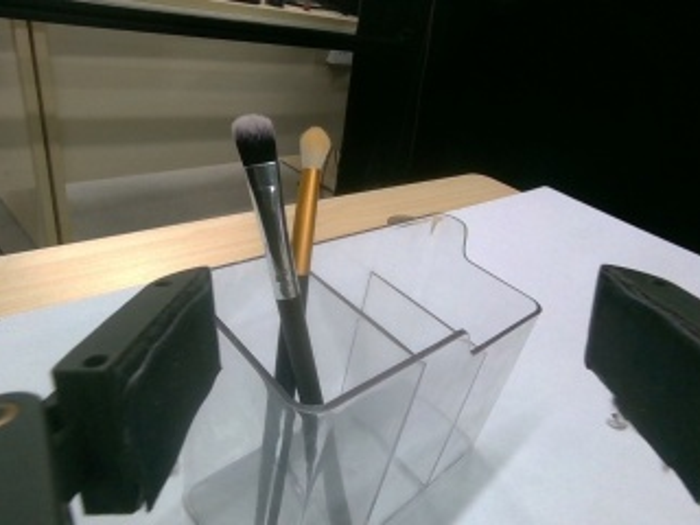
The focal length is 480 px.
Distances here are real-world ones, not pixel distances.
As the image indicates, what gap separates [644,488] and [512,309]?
0.125 m

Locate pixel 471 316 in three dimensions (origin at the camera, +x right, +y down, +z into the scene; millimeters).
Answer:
(55, 24, 213)

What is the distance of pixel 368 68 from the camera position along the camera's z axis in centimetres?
134.3

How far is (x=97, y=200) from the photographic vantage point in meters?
1.619

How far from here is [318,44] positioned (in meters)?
1.195

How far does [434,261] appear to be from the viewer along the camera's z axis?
0.221 m

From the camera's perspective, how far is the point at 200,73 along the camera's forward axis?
1.434 meters

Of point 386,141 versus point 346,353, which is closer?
point 346,353

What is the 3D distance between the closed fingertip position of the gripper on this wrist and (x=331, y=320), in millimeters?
50

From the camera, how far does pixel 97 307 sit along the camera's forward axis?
270 millimetres

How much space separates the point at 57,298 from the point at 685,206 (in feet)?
3.975

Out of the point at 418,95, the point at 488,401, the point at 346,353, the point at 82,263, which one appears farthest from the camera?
the point at 418,95

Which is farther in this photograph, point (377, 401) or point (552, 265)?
point (552, 265)

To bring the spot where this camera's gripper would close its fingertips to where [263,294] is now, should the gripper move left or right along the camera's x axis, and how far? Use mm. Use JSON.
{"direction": "left", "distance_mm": 39}

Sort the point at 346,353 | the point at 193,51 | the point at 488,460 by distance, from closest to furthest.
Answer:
the point at 346,353 < the point at 488,460 < the point at 193,51

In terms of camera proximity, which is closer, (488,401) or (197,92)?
(488,401)

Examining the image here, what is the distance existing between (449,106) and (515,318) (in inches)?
54.59

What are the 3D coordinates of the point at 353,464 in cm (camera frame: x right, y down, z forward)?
(0.1, 5.7, 13.3)

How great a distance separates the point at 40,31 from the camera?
3.640 ft

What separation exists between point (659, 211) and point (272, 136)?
122.1cm

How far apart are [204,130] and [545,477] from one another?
5.012 feet

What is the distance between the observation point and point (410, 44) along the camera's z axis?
4.552 feet

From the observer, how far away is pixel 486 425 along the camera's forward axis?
24.9 centimetres

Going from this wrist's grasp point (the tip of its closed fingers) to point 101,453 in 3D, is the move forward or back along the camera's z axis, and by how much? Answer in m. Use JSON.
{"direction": "back", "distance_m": 0.050}

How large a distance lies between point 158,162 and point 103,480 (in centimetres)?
156.8

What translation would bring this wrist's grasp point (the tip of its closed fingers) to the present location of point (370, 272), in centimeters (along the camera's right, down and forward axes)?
(-0.3, -0.3, 8.5)

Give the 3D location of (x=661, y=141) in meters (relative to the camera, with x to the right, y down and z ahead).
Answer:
(0.710, -0.277, 1.061)
